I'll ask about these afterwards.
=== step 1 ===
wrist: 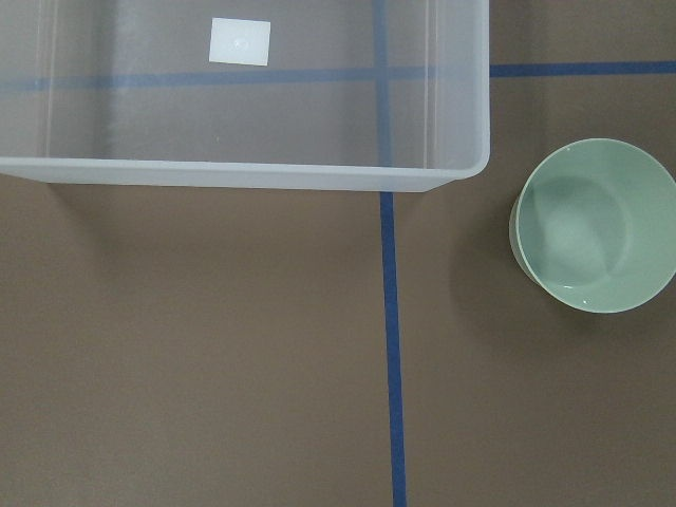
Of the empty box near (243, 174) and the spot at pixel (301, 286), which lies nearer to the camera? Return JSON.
{"answer": "empty box near (243, 174)"}
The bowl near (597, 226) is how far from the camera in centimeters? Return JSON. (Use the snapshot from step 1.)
{"answer_cm": 38.1}
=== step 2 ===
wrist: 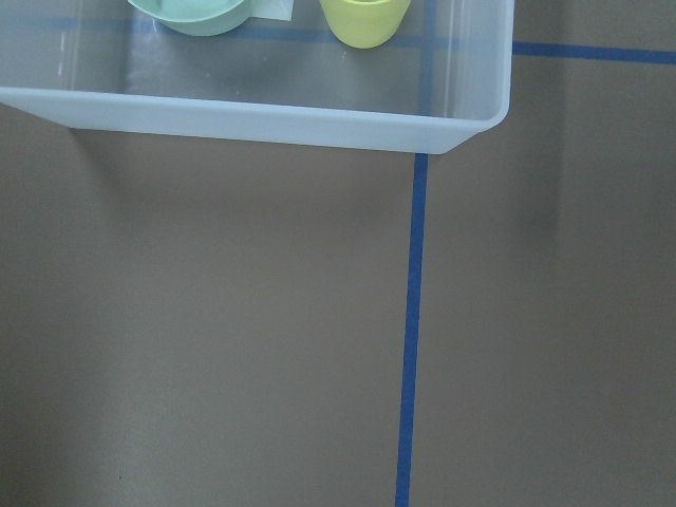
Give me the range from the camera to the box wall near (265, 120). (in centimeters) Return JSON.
{"answer_cm": 30.2}
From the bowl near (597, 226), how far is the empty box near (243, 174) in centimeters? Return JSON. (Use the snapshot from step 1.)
{"answer_cm": 27.3}
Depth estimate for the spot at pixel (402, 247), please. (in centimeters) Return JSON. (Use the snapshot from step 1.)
{"answer_cm": 37.5}
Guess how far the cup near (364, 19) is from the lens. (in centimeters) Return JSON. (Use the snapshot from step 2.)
{"answer_cm": 31.8}
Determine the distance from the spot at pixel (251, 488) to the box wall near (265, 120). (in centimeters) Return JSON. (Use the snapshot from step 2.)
{"answer_cm": 26.7}
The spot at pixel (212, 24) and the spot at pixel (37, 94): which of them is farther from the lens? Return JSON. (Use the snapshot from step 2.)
{"answer": "spot at pixel (212, 24)"}
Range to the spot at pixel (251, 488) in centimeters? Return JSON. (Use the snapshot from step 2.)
{"answer_cm": 36.9}
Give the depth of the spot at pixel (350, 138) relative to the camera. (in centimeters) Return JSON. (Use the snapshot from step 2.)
{"answer_cm": 33.6}
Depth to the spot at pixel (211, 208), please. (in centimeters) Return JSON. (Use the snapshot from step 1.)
{"answer_cm": 37.1}
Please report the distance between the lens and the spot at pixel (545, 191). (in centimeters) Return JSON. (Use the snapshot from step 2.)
{"answer_cm": 37.3}
